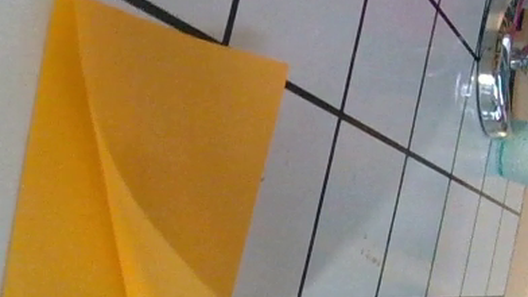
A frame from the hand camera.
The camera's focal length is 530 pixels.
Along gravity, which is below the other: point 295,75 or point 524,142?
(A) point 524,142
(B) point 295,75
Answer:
(B)
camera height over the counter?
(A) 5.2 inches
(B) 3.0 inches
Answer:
(A)
